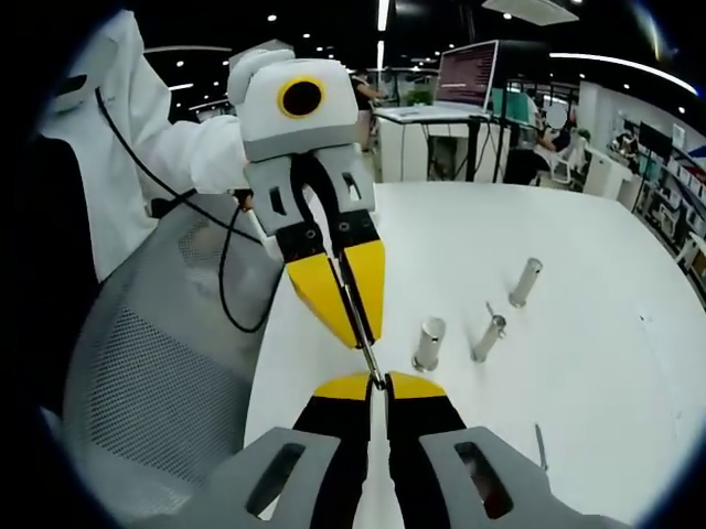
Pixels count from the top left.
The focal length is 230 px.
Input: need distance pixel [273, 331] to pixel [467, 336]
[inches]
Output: around 8.7 inches
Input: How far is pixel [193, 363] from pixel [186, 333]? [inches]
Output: around 1.3 inches
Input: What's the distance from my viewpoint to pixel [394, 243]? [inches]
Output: around 14.3 inches
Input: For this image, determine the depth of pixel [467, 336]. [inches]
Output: around 9.1 inches
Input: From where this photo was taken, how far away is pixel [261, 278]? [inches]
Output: around 12.1 inches
